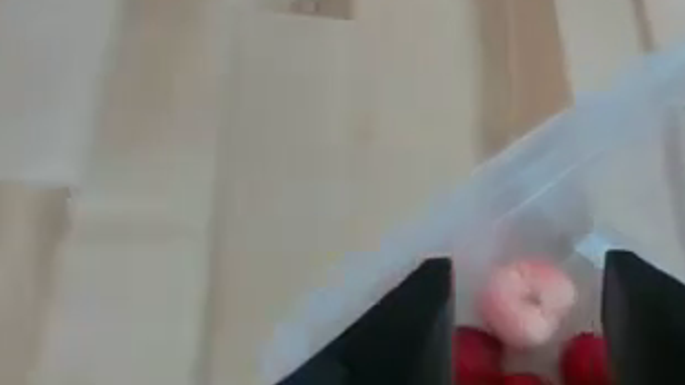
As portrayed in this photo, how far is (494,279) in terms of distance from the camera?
0.220 meters

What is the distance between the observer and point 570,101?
0.279 meters

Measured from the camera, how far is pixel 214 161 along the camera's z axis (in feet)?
0.833

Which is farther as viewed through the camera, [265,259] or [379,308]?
[265,259]

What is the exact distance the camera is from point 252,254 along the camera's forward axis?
240 mm

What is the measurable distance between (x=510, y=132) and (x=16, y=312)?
0.565 ft

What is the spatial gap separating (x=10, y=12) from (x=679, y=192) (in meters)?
0.254

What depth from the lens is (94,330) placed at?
0.739 ft

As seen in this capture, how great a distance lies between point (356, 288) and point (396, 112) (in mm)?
135

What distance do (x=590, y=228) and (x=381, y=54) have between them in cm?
10.4

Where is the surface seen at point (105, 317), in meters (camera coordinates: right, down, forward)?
(-0.068, 0.036, 0.227)

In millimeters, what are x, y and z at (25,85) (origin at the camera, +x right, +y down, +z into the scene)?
(-106, -37, 262)

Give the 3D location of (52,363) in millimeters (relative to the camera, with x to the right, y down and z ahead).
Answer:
(-80, 48, 220)

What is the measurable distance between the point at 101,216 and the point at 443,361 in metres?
0.179

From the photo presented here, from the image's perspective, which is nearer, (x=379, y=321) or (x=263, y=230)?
(x=379, y=321)

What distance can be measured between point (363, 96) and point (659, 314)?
20.1 centimetres

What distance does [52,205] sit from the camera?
0.242m

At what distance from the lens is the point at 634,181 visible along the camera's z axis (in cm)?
26.1

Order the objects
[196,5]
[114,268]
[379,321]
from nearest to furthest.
[379,321] → [114,268] → [196,5]

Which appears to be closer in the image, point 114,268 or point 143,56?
point 114,268

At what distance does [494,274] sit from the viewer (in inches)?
8.69

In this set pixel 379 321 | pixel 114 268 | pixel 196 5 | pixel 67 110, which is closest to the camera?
pixel 379 321

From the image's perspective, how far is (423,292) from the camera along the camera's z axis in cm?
9.2
